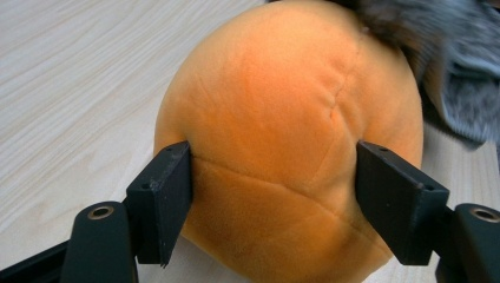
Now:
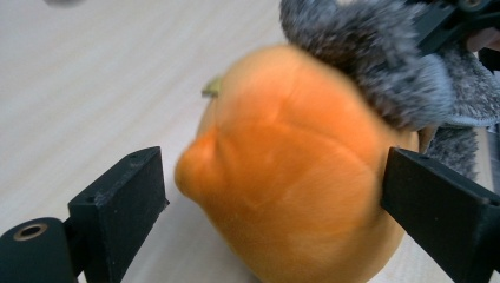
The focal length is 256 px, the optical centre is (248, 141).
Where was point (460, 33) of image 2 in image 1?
out of view
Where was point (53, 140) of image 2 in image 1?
[15, 111]
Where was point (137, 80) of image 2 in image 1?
[113, 50]
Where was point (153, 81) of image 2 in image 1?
[131, 51]
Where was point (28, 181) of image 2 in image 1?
out of view
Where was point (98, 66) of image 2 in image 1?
[71, 35]
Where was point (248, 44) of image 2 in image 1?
[235, 13]
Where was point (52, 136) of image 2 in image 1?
[14, 106]
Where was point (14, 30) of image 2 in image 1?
out of view
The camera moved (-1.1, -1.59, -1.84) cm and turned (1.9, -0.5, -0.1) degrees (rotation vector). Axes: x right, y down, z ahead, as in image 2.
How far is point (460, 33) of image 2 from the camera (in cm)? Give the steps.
Match in image 1: out of view, so can't triangulate
Depth ~ 11.8 cm
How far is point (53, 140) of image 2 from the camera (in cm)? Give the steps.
Match in image 1: (15, 111)
Lens distortion: small
Without the rotation = (15, 111) rotated by (-1.9, 0.5, 0.1) degrees = (20, 119)
Parallax in x = 20 - 53 = -33 px
Pixels from centre = 20 - 248 = -228 px
Depth = (focal length * move right - pixels from centre * move ahead) / parallax = (256 * (-1.1) - (-228) * (-1.84)) / (-33) = (-281.6 - 419.52) / (-33) = -701.12 / (-33) = 21.2 cm
